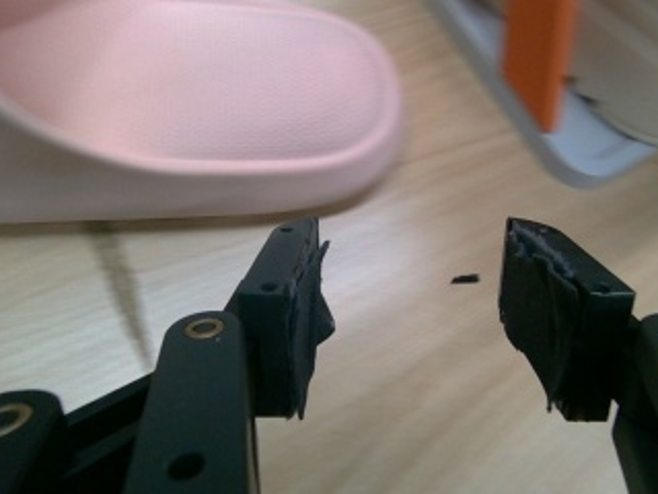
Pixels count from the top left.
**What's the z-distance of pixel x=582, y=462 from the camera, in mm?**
161

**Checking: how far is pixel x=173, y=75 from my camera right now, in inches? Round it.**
7

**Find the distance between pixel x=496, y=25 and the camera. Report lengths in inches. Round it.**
8

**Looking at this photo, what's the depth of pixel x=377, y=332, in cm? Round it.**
17

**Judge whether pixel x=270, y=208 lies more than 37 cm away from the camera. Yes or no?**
No

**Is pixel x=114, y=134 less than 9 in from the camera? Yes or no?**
Yes

